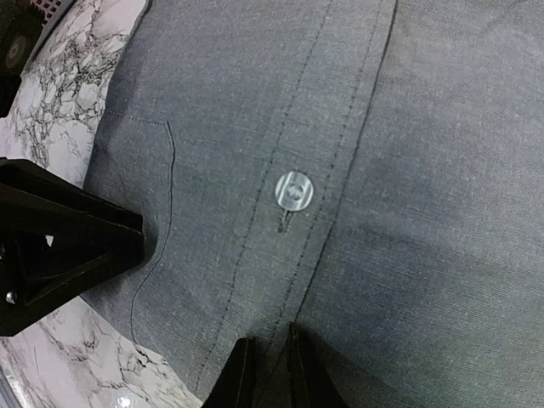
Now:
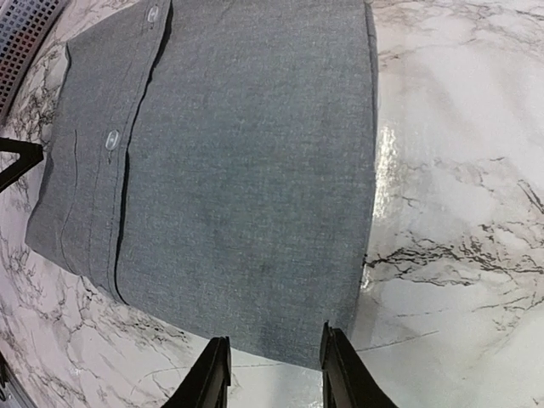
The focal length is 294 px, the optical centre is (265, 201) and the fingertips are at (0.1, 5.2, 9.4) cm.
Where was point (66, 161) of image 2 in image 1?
[144, 170]
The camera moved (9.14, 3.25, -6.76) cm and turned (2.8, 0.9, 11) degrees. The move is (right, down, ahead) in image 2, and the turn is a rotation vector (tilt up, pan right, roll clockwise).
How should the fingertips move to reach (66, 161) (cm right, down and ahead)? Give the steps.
Same point in image 1: (144, 170)
Lens distortion: too large to triangulate
Depth ~ 19.6 cm
Right of the camera ~ -15.8 cm
Down from the camera ~ -3.2 cm
From the fingertips = (right, down, depth) - fingertips = (-15.8, -3.2, 19.6) - (0.1, 5.2, 9.4) = (-15.9, -8.4, 10.2) cm
Between the fingers? no
